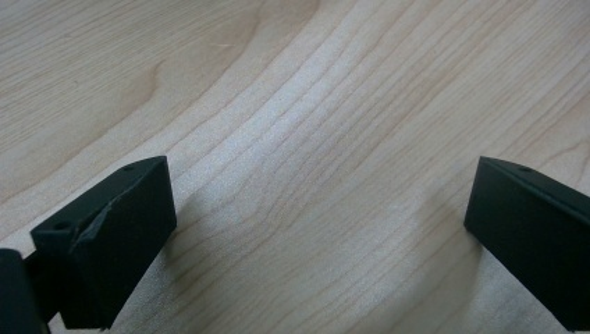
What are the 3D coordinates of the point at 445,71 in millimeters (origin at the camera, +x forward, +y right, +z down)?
(133, 67, -42)

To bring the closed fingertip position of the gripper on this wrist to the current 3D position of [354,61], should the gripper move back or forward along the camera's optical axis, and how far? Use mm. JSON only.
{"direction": "forward", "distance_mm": 23}

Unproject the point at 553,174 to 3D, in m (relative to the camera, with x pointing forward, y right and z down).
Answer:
(0.113, 0.098, 0.003)

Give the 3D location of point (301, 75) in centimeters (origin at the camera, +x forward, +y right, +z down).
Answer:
(13.1, 0.3, -4.0)

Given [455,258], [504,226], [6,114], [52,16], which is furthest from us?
[52,16]

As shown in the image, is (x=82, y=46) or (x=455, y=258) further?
(x=82, y=46)

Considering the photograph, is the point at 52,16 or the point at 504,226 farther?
the point at 52,16

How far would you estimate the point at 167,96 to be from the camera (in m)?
0.126

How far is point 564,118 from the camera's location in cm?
12.4

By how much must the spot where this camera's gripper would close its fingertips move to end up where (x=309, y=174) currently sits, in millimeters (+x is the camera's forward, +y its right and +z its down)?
(0, -5, 1)

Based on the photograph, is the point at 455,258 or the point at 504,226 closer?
the point at 504,226

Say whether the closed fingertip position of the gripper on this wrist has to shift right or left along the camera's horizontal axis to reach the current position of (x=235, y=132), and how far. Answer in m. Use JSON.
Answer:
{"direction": "left", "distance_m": 0.033}

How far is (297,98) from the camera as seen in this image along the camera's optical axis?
0.126 metres

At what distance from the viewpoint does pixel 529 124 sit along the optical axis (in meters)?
0.122

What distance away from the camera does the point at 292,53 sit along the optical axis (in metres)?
0.137

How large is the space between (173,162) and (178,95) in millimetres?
31

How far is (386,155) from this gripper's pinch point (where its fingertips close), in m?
0.026

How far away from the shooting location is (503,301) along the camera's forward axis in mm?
95

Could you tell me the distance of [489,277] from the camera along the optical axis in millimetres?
98

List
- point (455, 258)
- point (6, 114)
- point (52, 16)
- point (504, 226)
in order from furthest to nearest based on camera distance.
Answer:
point (52, 16) → point (6, 114) → point (455, 258) → point (504, 226)

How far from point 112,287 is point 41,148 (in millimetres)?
87

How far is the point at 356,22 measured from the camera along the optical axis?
14.5 cm

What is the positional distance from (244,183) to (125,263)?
0.051m

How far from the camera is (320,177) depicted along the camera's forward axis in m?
0.112

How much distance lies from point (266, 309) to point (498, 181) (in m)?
0.075

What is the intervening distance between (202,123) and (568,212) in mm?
114

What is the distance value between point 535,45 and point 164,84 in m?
0.170
